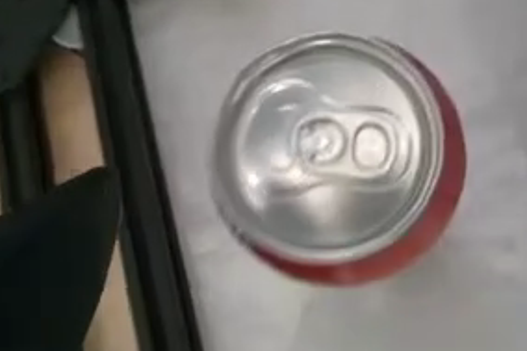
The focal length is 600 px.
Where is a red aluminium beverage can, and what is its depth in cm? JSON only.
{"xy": [342, 155], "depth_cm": 13.3}
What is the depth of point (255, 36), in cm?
28.3
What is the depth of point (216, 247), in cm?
26.1
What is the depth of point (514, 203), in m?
0.23
